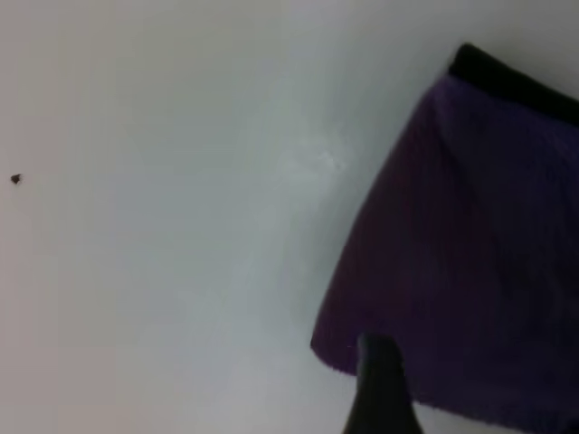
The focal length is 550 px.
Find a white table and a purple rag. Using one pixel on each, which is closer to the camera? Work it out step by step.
White table: pixel (163, 271), depth ≈ 22.8 cm
Purple rag: pixel (461, 253), depth ≈ 20.0 cm
Depths: 20.0 < 22.8
Closer: purple rag
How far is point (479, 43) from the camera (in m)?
0.21
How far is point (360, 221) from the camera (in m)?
0.21
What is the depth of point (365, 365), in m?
0.11
